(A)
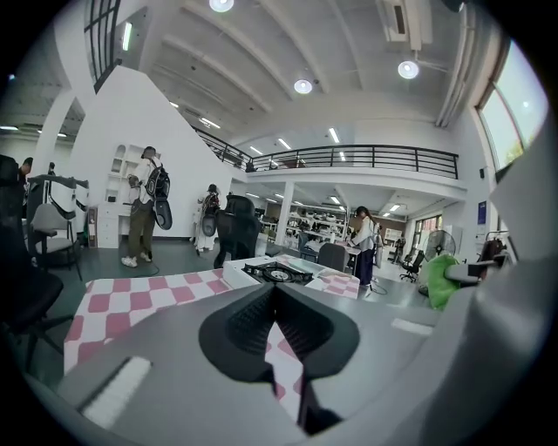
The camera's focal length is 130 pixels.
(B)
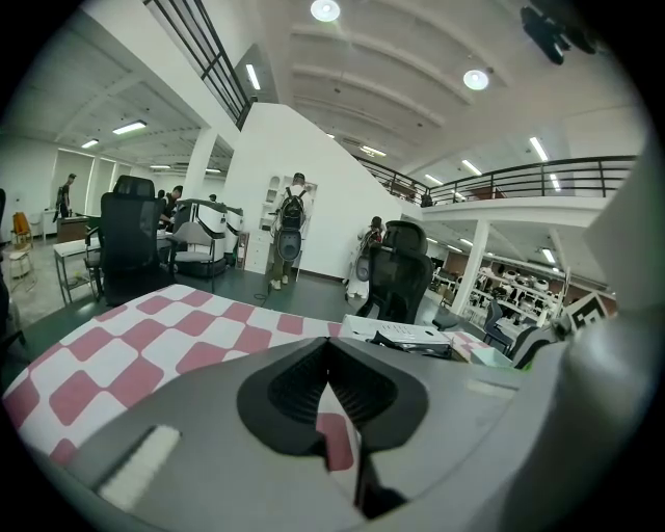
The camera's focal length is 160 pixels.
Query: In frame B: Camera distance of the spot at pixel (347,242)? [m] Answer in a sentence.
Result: The spot at pixel (347,242) has a depth from the camera of 3.34 m.
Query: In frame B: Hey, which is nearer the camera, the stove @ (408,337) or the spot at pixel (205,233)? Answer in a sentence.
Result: Between the stove @ (408,337) and the spot at pixel (205,233), the one that comes first in depth is the stove @ (408,337).
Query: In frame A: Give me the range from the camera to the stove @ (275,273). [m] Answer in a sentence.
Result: In camera coordinates, the stove @ (275,273) has a depth of 0.50 m.
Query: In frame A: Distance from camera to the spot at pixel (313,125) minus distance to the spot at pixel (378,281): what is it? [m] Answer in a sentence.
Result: The front-to-back separation from the spot at pixel (378,281) back to the spot at pixel (313,125) is 1.94 m.
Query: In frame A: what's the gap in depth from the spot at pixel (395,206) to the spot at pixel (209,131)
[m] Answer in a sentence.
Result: The depth gap between the spot at pixel (395,206) and the farther spot at pixel (209,131) is 2.38 m.
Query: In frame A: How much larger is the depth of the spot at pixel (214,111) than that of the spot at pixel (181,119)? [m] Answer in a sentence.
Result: The camera's distance to the spot at pixel (214,111) is greater than its distance to the spot at pixel (181,119) by 3.19 m.
